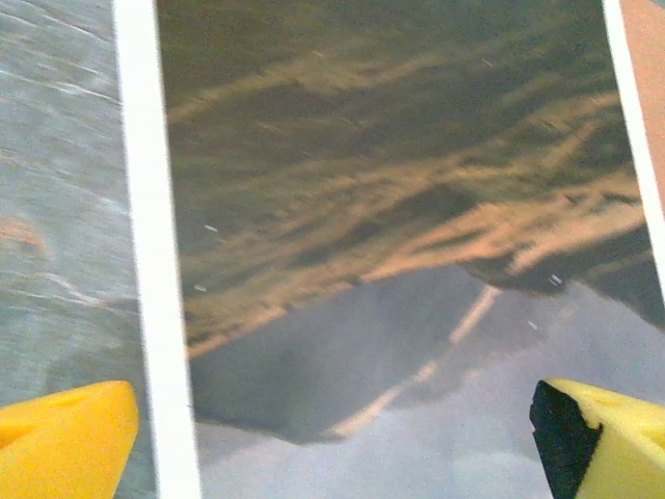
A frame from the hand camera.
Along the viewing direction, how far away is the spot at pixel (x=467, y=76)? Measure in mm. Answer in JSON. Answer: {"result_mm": 212}
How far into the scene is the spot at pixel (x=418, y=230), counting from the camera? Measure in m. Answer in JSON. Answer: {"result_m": 0.186}
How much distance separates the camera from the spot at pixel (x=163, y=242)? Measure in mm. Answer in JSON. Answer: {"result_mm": 146}
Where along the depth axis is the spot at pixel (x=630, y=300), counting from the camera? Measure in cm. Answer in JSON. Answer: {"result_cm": 23.4}
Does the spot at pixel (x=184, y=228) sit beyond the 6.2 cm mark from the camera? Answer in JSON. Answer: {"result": true}
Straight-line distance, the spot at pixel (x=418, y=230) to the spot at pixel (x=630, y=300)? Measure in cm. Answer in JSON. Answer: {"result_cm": 14.7}
